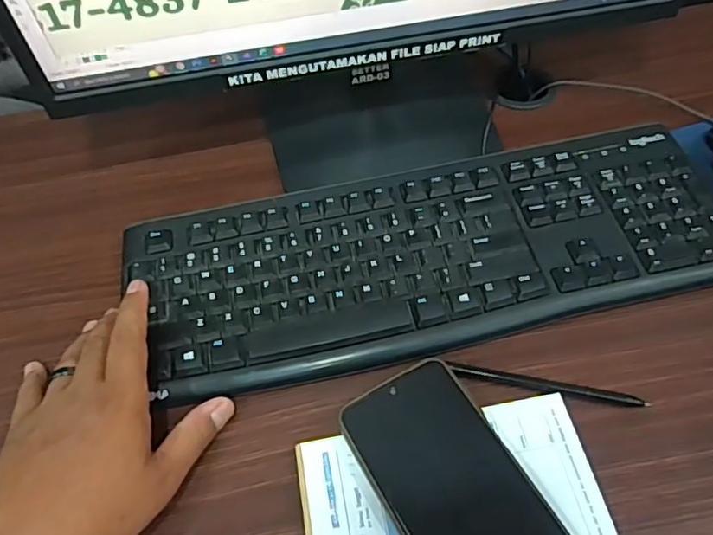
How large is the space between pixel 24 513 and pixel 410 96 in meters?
0.409

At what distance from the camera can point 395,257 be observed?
414 millimetres

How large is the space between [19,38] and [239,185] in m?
0.180

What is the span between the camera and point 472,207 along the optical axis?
43.5cm

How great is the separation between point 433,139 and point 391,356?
190 mm

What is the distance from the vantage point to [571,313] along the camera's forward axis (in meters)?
0.394

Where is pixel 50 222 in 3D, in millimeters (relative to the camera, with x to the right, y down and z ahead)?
(-254, -38, 487)

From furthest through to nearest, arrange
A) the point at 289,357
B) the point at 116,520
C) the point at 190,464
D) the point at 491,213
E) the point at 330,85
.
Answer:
the point at 330,85
the point at 491,213
the point at 289,357
the point at 190,464
the point at 116,520

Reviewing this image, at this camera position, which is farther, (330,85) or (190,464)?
(330,85)

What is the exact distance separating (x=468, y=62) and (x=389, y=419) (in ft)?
1.203

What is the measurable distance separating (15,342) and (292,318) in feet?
0.657

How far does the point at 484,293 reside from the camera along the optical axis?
39.3cm

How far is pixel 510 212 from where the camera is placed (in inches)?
16.99

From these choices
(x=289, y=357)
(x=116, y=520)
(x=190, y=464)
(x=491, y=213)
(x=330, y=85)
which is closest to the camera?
(x=116, y=520)

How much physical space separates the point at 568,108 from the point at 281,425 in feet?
1.240

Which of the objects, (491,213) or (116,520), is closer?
(116,520)

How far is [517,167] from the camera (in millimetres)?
456

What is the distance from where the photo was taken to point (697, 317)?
15.46 inches

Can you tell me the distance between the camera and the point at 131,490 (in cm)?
30.6

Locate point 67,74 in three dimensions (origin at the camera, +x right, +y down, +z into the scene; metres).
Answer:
(-0.203, -0.136, 0.412)

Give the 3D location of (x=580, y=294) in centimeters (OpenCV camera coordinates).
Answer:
(15.2, 1.9, 39.5)

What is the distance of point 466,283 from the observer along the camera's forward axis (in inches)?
15.69
